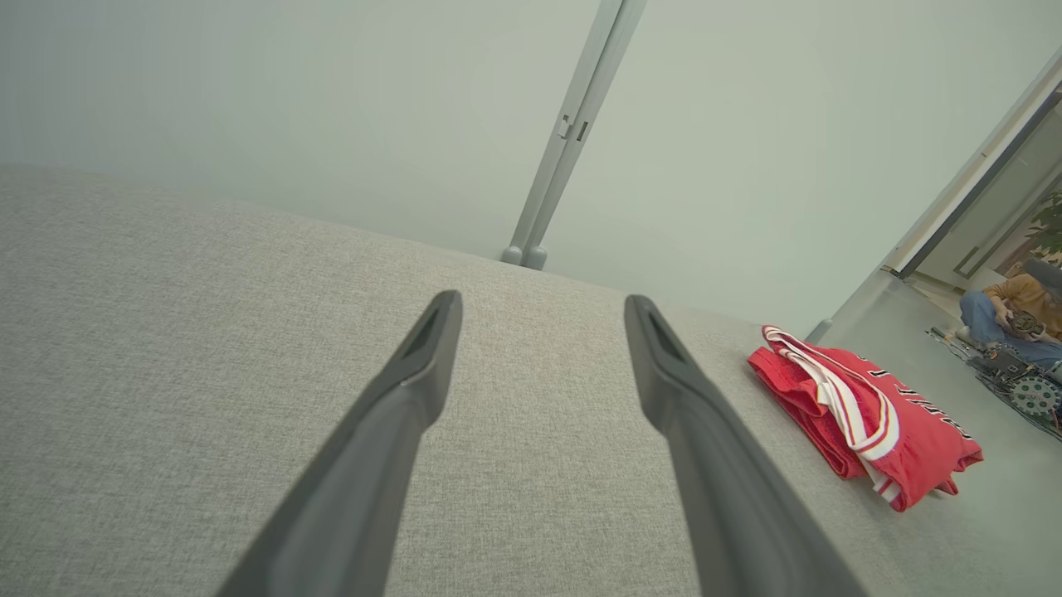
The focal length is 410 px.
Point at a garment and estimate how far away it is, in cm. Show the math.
Pixel: (870, 414)
Endpoints: (757, 350), (957, 489)
Apparent size = √((957 − 757)² + (489 − 350)²) = 244 px
Real size ≈ 22.8 cm
Distance from the camera = focal length × real size ÷ apparent size = 410 × 22.8 ÷ 244 = 38.3 cm
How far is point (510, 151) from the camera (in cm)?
68.8
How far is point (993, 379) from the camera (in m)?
2.168
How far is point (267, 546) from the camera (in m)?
0.049
